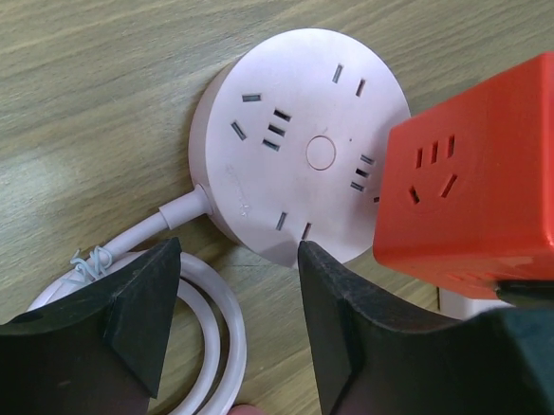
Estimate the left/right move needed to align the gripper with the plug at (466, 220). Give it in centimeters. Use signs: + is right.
6.6
